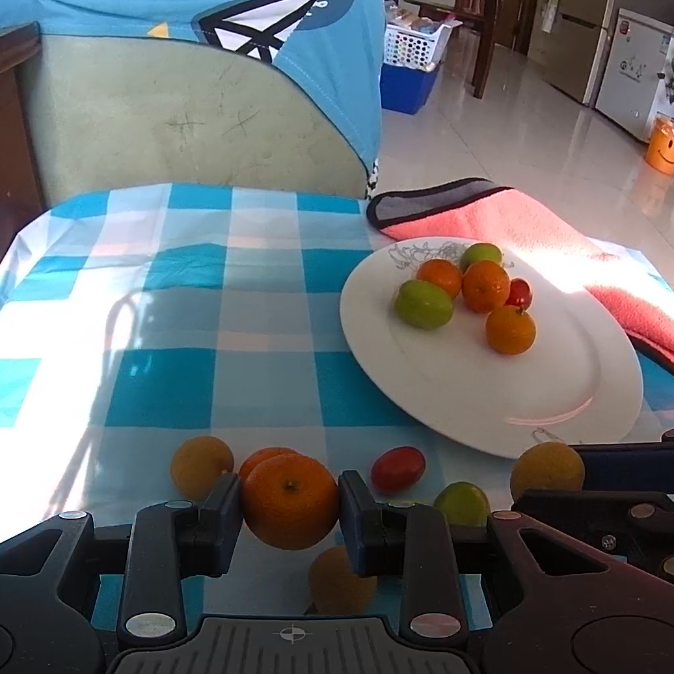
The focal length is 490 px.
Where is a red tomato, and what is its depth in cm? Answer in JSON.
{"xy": [399, 468], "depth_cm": 21.3}
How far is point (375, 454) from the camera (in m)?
0.235
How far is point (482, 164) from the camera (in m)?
1.341
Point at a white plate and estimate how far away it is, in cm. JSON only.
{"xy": [577, 388], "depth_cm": 26.3}
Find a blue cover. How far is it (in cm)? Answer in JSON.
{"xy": [295, 4], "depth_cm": 30.2}
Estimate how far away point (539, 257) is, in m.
0.349
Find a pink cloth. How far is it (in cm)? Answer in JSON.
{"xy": [508, 218], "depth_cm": 37.2}
